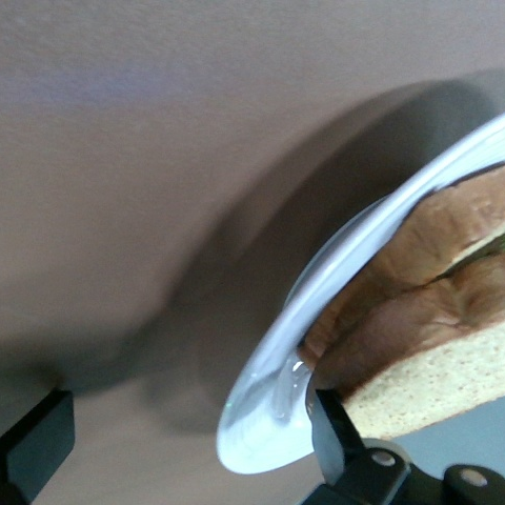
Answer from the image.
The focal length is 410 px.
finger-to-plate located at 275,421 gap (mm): 49
